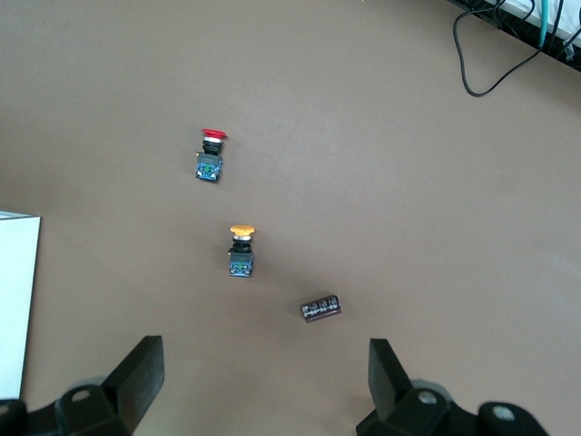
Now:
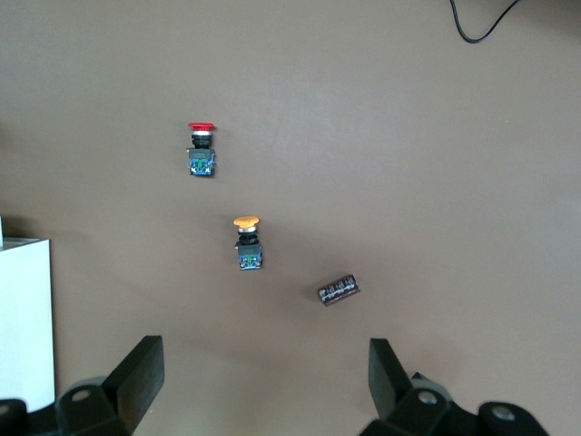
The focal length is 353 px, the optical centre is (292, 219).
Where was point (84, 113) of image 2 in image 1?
[103, 104]
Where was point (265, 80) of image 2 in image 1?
[280, 100]
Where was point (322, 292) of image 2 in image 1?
[305, 308]
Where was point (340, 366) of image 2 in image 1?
[312, 384]
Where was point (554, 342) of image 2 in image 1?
[518, 387]
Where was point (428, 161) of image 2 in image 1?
[421, 197]
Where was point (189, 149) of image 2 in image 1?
[198, 153]
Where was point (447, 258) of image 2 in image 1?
[427, 292]
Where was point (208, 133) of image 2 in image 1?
[219, 140]
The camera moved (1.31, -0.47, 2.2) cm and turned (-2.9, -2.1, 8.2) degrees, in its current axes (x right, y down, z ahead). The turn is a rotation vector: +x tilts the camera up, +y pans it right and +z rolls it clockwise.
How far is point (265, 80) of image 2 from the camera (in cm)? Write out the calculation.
Same point in image 1: (280, 100)
Lens distortion: small
With the camera's turn undone = (280, 100) rotated by (2.9, 2.1, -8.2) degrees = (274, 82)
Parallax in x = 274 − 265 = 9 px, too small to triangulate
Depth ≈ 53.4 cm
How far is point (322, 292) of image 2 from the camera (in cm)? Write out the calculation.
Same point in image 1: (305, 308)
Lens distortion: small
With the camera's turn undone = (305, 308) rotated by (2.9, 2.1, -8.2) degrees = (329, 286)
Parallax in x = 329 − 322 = 7 px, too small to triangulate
Depth ≈ 56.2 cm
